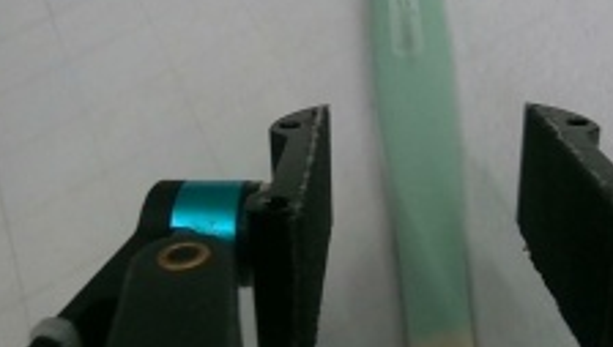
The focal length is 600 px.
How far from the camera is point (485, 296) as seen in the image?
0.365 ft

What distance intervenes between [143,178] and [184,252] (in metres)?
0.073

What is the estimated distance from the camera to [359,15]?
0.489 ft

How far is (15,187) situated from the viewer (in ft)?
0.482

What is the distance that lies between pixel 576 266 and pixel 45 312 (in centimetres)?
10.5

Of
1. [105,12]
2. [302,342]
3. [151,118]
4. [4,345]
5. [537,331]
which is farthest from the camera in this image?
[105,12]

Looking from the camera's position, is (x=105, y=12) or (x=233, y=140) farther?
(x=105, y=12)

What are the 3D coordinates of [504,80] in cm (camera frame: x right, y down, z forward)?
(4.5, -2.1, 13.1)

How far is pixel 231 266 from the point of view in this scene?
67 millimetres

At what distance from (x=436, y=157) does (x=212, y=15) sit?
0.074 metres

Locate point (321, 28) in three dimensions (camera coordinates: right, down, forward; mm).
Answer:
(4, -37, 149)

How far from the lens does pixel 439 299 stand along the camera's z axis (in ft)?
0.362

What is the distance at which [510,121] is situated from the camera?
127 mm

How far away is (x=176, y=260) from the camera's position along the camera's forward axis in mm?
70

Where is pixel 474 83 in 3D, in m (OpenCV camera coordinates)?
(0.039, -0.021, 0.133)

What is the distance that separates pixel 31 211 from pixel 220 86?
0.051m

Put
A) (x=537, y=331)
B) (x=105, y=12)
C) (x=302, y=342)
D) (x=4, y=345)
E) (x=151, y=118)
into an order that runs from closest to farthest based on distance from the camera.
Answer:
(x=302, y=342)
(x=537, y=331)
(x=4, y=345)
(x=151, y=118)
(x=105, y=12)

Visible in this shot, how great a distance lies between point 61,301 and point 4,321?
0.013 m

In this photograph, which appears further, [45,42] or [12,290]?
[45,42]

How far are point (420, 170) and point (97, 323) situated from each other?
2.89 inches

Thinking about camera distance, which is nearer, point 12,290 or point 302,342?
point 302,342

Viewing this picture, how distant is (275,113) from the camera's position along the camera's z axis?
0.141 meters

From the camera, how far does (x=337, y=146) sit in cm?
13.3
